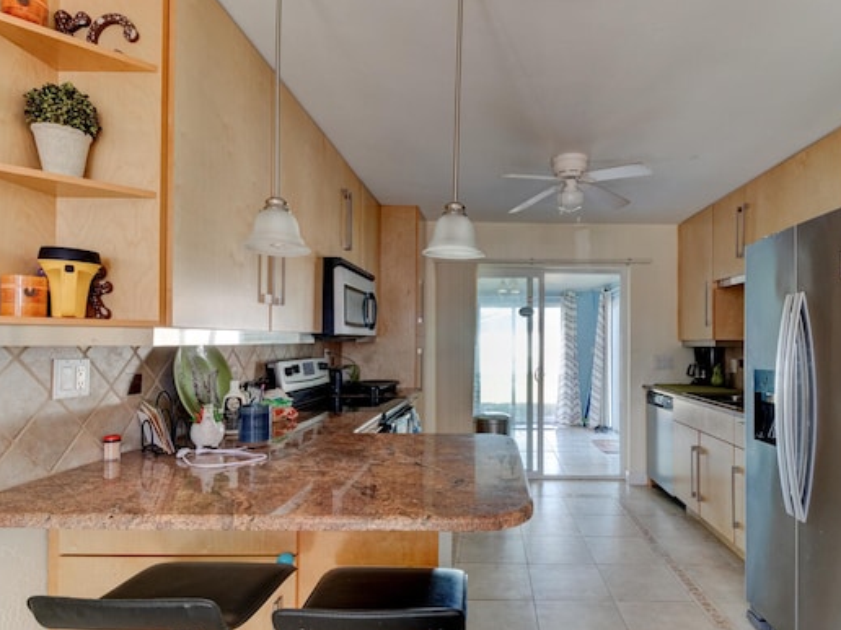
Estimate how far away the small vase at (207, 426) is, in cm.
157.1
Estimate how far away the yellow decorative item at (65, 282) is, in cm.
117.5
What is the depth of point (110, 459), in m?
1.403
